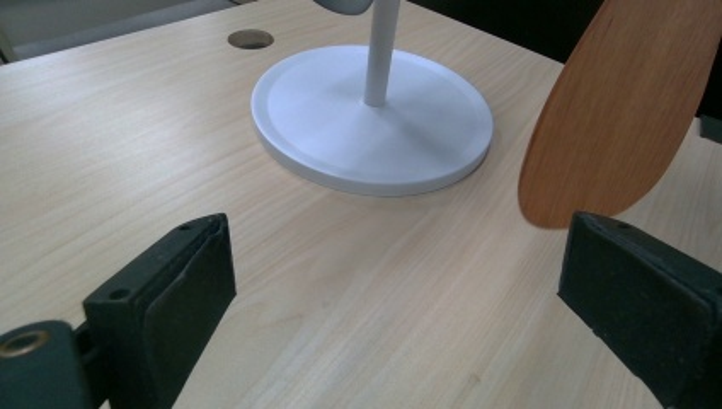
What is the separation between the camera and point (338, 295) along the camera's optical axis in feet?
0.679

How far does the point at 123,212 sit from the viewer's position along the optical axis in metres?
0.232

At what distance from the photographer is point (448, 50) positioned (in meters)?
0.425

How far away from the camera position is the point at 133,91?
0.318 meters

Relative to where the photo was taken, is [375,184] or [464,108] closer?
[375,184]

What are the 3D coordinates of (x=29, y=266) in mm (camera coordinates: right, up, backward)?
(-182, -34, -202)

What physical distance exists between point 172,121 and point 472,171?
0.242 meters

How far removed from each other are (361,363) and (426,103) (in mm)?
230

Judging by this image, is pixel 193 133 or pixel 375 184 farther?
pixel 193 133

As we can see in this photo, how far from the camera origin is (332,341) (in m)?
0.190

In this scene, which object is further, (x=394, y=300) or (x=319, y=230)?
(x=319, y=230)

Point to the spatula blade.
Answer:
[613, 109]

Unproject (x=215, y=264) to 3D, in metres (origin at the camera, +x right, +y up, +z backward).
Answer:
(-0.033, -0.014, -0.083)

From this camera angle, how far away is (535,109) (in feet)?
1.171

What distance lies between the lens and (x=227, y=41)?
39.3 centimetres

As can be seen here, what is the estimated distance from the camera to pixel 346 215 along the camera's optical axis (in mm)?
247

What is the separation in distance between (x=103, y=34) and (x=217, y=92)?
1275mm

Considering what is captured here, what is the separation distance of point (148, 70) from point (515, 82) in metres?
0.363
